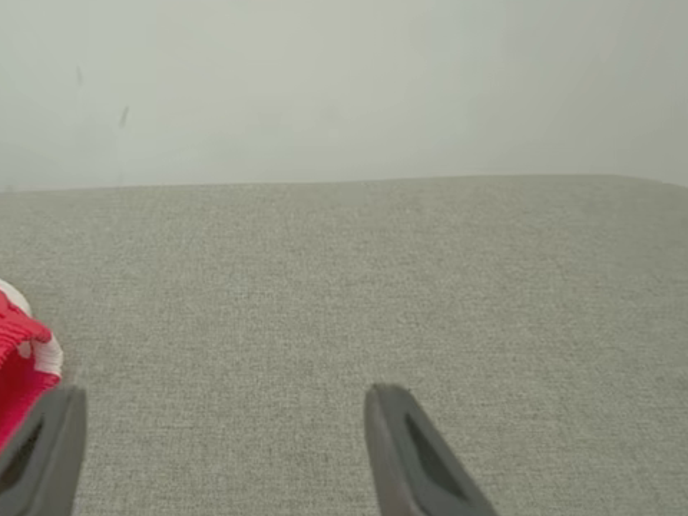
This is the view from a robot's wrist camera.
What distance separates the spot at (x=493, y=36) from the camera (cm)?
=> 59.9
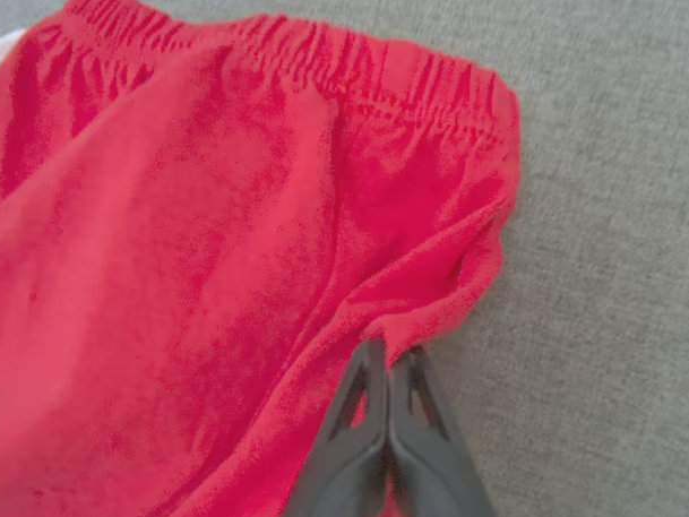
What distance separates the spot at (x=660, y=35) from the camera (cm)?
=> 13.1
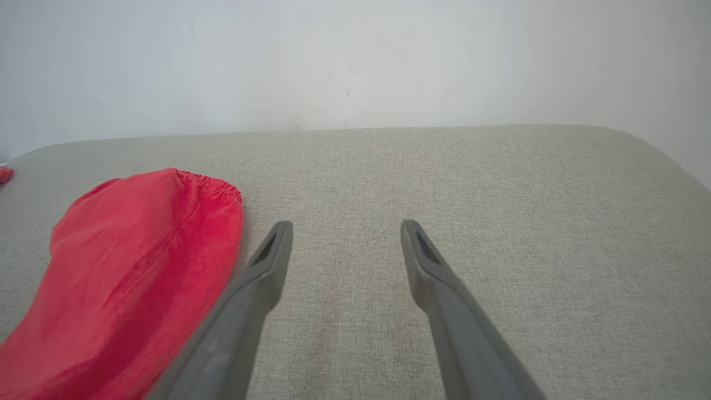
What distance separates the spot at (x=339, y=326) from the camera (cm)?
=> 17.5
